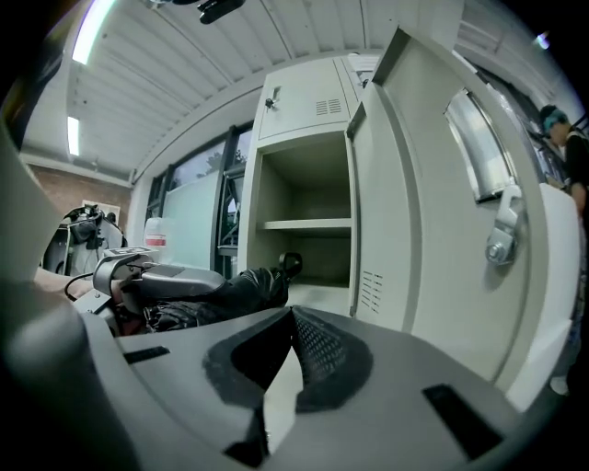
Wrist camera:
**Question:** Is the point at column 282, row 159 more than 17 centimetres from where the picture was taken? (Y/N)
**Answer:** Y

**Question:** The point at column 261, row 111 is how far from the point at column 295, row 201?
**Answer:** roughly 43.7 centimetres

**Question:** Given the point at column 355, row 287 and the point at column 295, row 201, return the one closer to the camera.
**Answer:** the point at column 355, row 287

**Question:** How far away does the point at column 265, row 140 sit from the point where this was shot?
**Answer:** roughly 35.1 centimetres

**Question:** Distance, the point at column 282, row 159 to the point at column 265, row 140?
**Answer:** roughly 7.9 centimetres

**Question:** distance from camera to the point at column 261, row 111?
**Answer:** roughly 37.4 centimetres

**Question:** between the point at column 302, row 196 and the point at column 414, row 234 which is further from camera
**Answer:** the point at column 302, row 196

